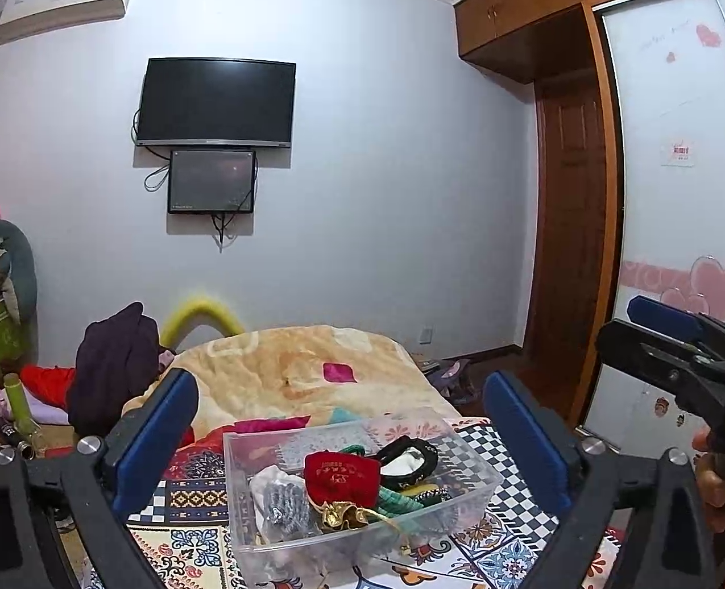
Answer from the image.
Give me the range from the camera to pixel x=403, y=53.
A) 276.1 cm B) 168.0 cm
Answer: B
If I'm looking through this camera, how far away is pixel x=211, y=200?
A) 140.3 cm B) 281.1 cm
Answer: A
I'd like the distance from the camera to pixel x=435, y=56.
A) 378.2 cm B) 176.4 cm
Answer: B
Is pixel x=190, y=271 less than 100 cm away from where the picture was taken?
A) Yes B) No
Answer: B
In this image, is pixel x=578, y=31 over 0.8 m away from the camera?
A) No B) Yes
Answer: B
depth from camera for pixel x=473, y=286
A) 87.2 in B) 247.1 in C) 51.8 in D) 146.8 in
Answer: A
